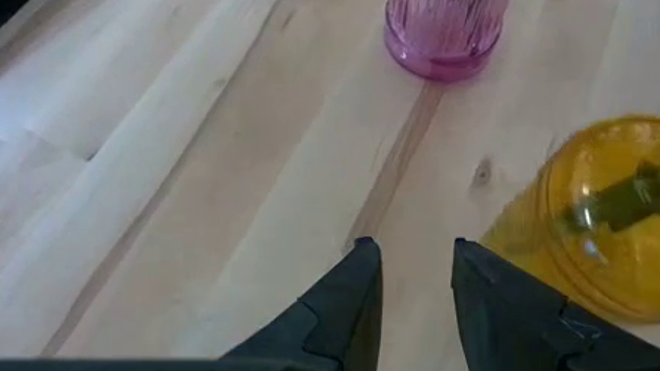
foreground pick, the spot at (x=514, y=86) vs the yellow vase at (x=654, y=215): yellow vase at (x=654, y=215)
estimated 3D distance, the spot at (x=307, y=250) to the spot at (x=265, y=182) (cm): 4.1
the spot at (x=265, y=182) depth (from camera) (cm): 23.9
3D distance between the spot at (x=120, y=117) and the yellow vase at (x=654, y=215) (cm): 24.2
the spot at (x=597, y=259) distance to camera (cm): 14.4
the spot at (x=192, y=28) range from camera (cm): 27.9
